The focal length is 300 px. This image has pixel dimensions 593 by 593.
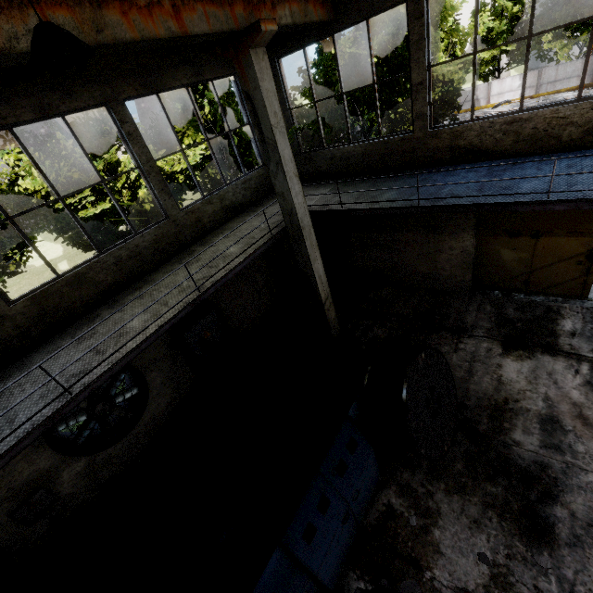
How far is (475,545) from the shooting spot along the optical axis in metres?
4.86

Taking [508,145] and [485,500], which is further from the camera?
[508,145]

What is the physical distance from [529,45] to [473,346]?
6.59 meters

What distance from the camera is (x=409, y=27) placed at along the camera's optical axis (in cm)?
655

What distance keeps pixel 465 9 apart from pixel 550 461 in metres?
100

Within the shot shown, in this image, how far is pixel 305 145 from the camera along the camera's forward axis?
11547mm

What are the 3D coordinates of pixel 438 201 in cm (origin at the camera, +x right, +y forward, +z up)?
(296, 618, 198)

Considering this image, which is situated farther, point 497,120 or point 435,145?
point 435,145

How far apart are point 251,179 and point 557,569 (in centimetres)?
1093

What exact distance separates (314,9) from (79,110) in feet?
18.0

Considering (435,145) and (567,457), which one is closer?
(567,457)

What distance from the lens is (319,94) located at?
1109cm

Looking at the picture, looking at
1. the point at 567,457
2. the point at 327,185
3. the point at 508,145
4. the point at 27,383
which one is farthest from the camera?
the point at 327,185

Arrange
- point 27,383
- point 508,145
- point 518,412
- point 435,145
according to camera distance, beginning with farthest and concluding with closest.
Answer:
point 435,145
point 508,145
point 518,412
point 27,383

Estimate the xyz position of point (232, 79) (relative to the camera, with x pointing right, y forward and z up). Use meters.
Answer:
(-1.93, 8.89, 6.52)

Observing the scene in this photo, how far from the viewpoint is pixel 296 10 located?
6.17 meters

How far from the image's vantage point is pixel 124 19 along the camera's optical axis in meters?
3.79

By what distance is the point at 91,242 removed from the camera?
254 inches

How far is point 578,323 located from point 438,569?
6.78 metres

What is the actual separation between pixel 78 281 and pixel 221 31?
5.48 meters

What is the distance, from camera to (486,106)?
21016mm

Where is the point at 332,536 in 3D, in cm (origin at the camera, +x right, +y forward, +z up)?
(55, 459, -371)

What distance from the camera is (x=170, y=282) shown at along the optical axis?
6711mm
